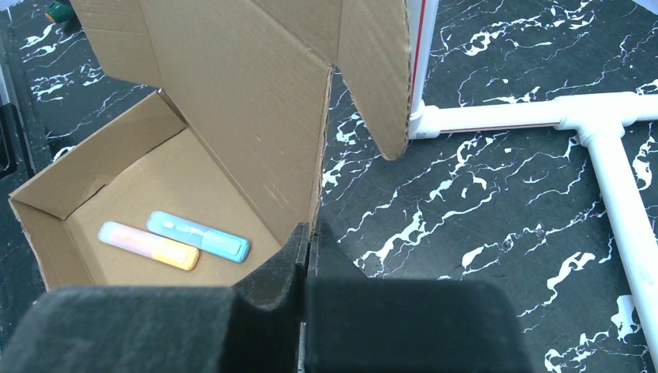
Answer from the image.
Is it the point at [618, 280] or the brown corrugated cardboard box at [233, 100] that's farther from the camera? the point at [618, 280]
